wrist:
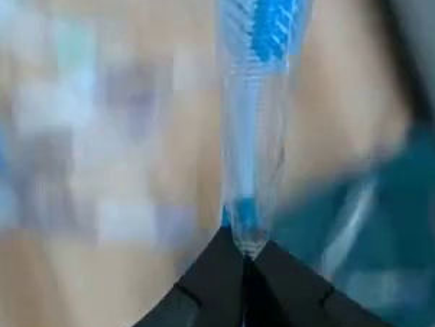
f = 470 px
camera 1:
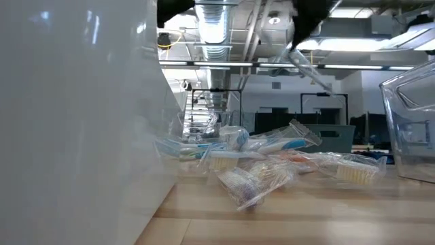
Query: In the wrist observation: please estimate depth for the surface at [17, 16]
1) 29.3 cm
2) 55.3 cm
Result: 1
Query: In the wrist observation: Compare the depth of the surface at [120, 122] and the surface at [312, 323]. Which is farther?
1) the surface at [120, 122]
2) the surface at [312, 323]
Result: 1
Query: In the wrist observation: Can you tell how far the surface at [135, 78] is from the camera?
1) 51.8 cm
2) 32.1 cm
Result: 2
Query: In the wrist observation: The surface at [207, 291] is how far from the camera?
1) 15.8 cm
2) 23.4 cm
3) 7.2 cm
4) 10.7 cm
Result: 3
